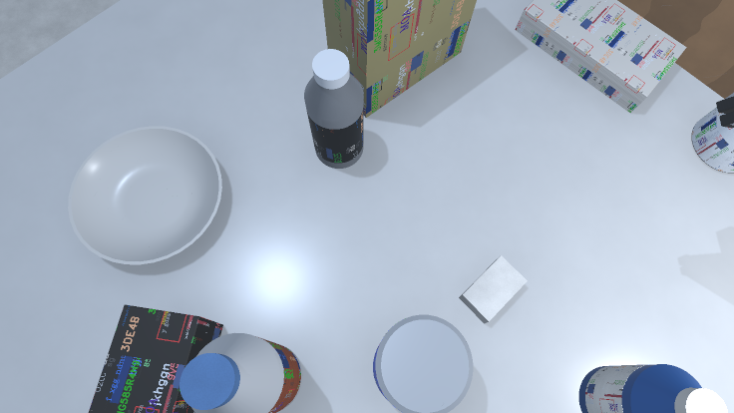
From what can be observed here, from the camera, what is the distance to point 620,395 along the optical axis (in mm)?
385

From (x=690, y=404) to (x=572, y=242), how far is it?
0.205 m

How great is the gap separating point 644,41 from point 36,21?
153.6cm

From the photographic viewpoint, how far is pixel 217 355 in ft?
0.936

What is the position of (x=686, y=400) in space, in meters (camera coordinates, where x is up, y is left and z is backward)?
(-0.135, -0.222, -0.330)

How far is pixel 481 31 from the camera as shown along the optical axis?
595mm

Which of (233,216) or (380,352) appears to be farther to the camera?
(233,216)

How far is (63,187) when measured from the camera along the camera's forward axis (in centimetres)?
52.6

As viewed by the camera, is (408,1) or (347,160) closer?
(408,1)

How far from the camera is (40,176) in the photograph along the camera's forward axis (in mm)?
529

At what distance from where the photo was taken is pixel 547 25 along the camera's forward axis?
554mm

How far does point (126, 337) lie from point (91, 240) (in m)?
0.127

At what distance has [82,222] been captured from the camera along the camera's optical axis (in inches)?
19.32

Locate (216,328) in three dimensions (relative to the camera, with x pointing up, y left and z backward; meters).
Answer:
(-0.112, 0.138, -0.463)

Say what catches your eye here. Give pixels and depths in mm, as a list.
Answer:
- can [423,366]: 365 mm
- block [493,289]: 473 mm
- bottle [248,380]: 308 mm

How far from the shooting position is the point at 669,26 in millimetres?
776

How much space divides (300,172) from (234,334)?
228 millimetres
